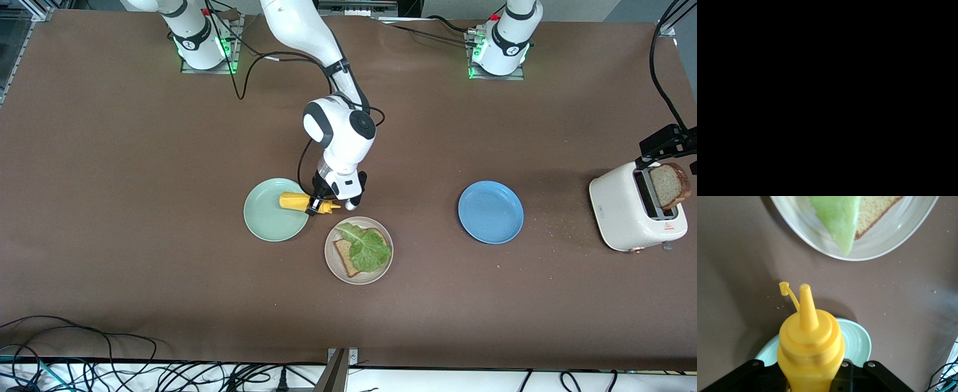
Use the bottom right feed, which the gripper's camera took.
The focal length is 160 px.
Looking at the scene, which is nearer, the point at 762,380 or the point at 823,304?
the point at 762,380

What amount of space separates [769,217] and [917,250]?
222 mm

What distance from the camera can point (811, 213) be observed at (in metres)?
0.15

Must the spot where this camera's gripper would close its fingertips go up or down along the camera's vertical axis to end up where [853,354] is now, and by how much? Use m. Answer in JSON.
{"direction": "down", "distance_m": 0.051}

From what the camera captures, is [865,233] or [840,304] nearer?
[865,233]

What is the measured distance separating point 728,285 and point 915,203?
0.23 metres

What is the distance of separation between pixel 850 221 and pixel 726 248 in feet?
0.39

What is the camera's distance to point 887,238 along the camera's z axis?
0.19 m

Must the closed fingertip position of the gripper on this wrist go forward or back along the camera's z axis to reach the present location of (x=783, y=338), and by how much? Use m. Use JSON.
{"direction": "back", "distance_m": 0.071}

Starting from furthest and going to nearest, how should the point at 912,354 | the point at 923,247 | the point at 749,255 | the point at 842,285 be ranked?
the point at 912,354 > the point at 923,247 > the point at 842,285 > the point at 749,255

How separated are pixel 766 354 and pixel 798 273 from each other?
0.11 meters

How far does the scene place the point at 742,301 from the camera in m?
0.18

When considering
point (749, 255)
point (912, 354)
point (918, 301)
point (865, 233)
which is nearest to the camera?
point (749, 255)

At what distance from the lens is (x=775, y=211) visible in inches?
5.95

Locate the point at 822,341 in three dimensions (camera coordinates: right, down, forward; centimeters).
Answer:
(-0.4, 2.7, 9.0)

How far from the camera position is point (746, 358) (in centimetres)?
21.3

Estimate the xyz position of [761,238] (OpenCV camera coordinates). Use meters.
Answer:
(-0.067, -0.056, 0.157)

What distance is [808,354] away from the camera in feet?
0.28

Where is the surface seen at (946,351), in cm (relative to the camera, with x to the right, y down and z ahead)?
(38.9, 18.7, 51.4)

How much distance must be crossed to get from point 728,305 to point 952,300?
0.45 metres

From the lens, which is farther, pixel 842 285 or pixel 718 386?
pixel 842 285

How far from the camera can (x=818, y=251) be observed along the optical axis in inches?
7.36

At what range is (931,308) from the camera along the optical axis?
1.145ft

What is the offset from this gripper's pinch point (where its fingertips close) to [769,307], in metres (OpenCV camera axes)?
(-0.062, -0.044, 0.029)

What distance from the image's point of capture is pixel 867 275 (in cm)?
23.2

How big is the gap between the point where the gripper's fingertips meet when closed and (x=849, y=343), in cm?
12.0

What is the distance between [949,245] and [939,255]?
0.95 inches
